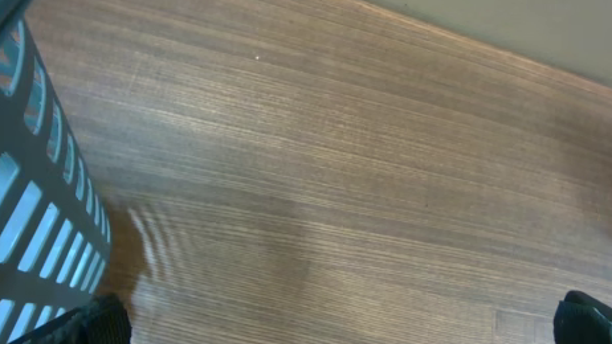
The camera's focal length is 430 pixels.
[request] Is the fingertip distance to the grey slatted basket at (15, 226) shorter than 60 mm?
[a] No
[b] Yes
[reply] a
